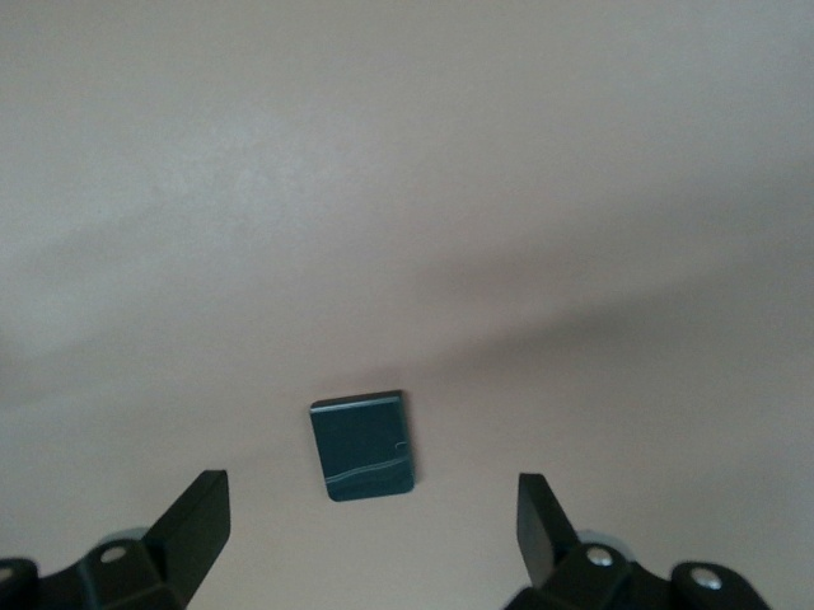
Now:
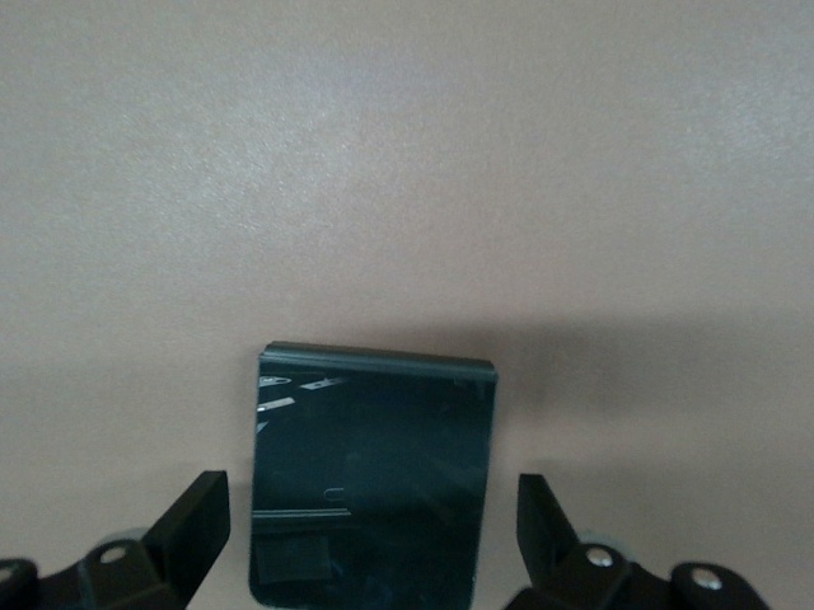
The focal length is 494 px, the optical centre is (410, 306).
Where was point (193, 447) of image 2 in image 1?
[292, 451]
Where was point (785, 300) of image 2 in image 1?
[514, 338]
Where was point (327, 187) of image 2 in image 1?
[315, 339]
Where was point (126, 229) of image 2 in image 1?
[241, 374]
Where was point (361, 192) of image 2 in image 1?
[330, 338]
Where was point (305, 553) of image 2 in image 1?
[346, 481]
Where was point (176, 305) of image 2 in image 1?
[269, 399]
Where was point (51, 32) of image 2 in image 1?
[191, 306]
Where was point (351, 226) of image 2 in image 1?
[329, 352]
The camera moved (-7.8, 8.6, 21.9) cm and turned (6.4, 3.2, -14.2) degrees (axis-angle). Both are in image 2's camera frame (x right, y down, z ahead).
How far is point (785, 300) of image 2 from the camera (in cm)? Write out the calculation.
Same point in image 1: (514, 338)
Lens distortion: small
Without the rotation = (514, 338) rotated by (-6.4, -3.2, 14.2) degrees = (469, 414)
Disparity in x = 469 - 785 = -316 px
Pixels from centre = 469 - 410 = 59 px
Depth = (focal length · move right - pixels from centre · move ahead) / disparity = (494 · (-7.8) - 59 · 21.9) / (-316) = (-3853.2 - 1292.1) / (-316) = -5145.3 / (-316) = 16.3 cm
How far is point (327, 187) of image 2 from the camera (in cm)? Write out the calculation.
Same point in image 1: (315, 339)
Lens distortion: small
Without the rotation = (315, 339) rotated by (-6.4, -3.2, 14.2) degrees = (273, 367)
Disparity in y = 367 - 187 = 180 px
Pixels from centre = 367 - 306 = 61 px
Depth = (focal length · move down - pixels from centre · move ahead) / disparity = (494 · 8.6 - 61 · 21.9) / 180 = (4248.4 - 1335.9) / 180 = 2912.5 / 180 = 16.2 cm
